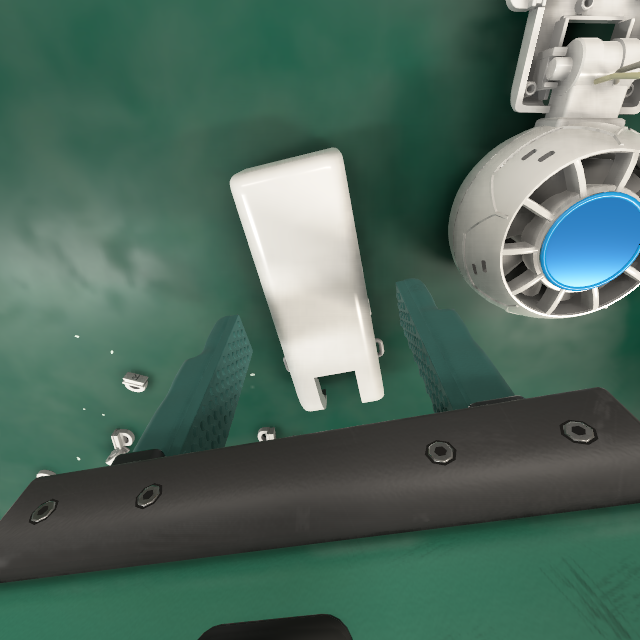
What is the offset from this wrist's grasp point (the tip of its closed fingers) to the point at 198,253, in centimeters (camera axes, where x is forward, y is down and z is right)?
(1.7, -3.1, -5.8)

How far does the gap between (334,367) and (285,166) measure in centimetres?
8.7

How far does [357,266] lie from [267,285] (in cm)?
3.7

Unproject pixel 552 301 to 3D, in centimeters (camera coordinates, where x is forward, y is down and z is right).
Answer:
(12.4, -0.6, 8.1)

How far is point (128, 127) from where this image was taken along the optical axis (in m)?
0.14

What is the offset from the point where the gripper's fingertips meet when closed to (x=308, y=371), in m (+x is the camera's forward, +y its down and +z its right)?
(0.012, 0.025, -0.005)

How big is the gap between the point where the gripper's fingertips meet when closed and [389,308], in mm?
46

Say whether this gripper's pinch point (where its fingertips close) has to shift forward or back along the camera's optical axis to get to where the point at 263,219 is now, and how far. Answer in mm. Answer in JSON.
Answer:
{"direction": "back", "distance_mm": 21}

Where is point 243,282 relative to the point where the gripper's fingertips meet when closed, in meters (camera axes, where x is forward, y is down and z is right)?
(0.023, -0.018, -0.038)

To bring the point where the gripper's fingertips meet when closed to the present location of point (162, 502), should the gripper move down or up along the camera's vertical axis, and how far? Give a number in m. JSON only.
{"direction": "down", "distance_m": 0.032}

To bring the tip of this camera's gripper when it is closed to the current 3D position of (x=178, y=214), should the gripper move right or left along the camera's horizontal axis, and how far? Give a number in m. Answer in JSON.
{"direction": "left", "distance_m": 0.064}

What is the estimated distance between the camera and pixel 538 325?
7.32 inches

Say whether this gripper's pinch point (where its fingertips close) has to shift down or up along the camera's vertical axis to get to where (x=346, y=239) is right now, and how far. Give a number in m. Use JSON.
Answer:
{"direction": "up", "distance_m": 0.030}

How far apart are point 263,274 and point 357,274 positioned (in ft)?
0.12

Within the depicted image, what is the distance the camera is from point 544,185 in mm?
115

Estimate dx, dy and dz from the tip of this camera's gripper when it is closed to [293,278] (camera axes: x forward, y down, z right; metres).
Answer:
(-0.010, -0.016, -0.011)

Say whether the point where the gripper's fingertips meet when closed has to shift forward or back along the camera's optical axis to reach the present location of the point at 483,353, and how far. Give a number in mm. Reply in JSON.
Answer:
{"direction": "back", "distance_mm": 59}

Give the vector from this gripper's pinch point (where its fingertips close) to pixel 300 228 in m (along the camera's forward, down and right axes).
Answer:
(-0.019, -0.034, -0.007)

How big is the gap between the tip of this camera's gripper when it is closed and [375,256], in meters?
0.04

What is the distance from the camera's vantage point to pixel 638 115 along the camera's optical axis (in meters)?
0.14
